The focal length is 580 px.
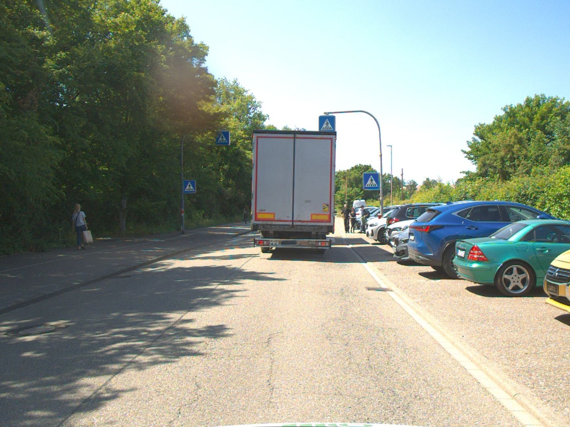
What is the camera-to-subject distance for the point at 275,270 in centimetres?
1462

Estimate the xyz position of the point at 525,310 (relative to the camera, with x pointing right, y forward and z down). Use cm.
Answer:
(362, 861, 139)

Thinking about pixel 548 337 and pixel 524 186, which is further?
pixel 524 186

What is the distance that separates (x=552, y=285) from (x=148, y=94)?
70.7 ft

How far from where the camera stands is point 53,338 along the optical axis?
698cm

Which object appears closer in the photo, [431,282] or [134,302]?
[134,302]

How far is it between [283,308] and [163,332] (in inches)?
93.7

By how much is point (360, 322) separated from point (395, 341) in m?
1.22

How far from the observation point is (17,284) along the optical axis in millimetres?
12080

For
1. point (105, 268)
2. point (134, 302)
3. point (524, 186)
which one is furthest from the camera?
point (524, 186)

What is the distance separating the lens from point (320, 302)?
9622 millimetres

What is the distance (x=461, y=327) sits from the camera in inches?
302

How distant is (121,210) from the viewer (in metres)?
32.2

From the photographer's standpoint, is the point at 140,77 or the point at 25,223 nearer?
the point at 25,223

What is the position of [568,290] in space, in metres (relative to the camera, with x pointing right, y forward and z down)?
(3.66, 7.36, 0.95)

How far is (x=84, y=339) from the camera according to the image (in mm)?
6880

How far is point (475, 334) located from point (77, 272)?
34.2 ft

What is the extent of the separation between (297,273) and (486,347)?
7688 mm

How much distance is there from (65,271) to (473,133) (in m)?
42.8

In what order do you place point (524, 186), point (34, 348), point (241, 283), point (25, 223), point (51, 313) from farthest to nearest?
point (524, 186) → point (25, 223) → point (241, 283) → point (51, 313) → point (34, 348)

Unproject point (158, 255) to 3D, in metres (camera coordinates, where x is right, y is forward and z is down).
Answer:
(-4.28, 19.53, 1.35)

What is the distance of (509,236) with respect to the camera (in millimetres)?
10409

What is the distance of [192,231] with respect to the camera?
38.0 metres
